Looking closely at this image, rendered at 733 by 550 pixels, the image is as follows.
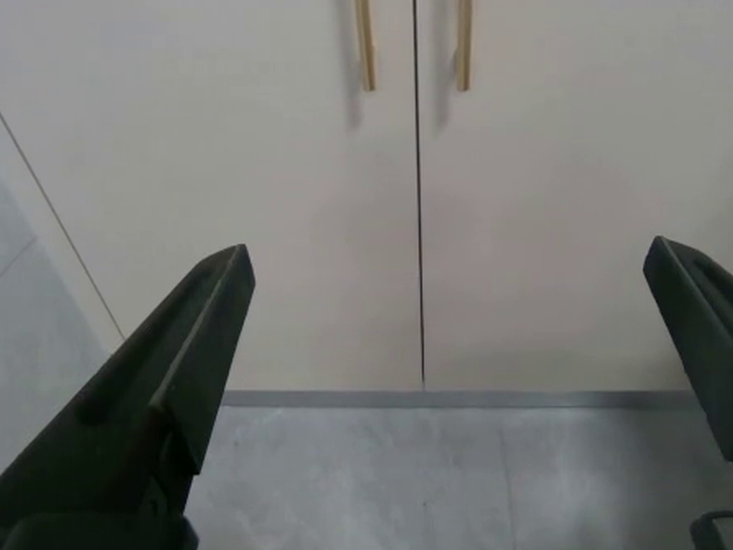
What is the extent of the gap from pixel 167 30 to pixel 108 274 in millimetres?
294

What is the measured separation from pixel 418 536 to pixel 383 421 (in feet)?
0.586

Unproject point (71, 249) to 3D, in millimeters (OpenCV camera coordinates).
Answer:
(-317, -27, 605)

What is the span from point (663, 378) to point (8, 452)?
772 millimetres

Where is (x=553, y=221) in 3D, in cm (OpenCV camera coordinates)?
(19.5, -5.6, 54.5)

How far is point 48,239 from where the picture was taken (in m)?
0.598

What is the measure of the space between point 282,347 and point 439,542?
319 millimetres

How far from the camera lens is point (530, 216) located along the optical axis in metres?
0.544

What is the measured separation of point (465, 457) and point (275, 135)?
515mm

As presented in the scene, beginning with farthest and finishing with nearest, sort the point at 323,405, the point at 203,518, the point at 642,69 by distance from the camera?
the point at 323,405 → the point at 203,518 → the point at 642,69

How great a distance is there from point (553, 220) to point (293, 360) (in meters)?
0.370

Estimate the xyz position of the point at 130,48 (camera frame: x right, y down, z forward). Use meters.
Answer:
(-0.194, -0.187, 0.461)

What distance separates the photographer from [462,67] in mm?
438

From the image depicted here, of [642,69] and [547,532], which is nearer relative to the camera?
[642,69]

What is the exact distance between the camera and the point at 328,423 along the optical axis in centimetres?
81.6

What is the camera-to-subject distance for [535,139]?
488 millimetres

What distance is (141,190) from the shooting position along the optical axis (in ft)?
1.811

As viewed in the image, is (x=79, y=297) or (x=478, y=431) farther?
(x=478, y=431)

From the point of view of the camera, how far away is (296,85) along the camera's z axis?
47.1 cm

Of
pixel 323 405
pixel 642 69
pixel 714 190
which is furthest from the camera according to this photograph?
pixel 323 405

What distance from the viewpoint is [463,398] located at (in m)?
0.810

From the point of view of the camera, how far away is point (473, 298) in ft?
2.039

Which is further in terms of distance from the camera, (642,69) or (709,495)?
(709,495)
